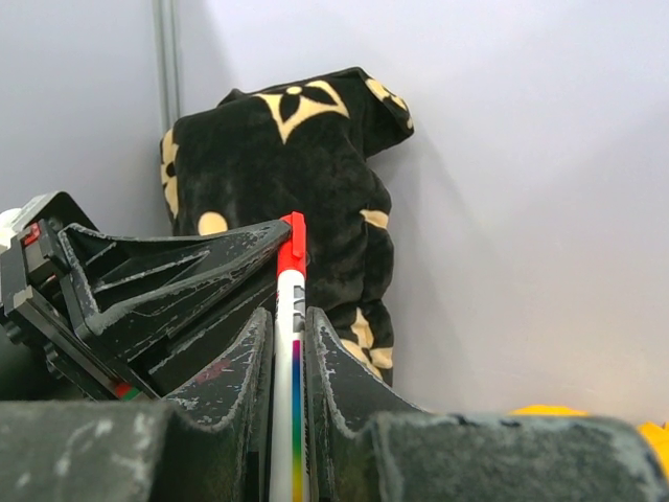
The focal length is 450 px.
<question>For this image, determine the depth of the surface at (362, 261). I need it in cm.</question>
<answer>64.1cm</answer>
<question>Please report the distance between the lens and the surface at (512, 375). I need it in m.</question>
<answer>0.739m</answer>
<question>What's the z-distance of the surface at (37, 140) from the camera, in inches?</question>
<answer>23.2in</answer>
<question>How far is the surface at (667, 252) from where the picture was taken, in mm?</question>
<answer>631mm</answer>
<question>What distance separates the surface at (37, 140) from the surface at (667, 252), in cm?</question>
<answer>86.8cm</answer>
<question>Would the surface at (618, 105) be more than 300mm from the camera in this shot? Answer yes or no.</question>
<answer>yes</answer>
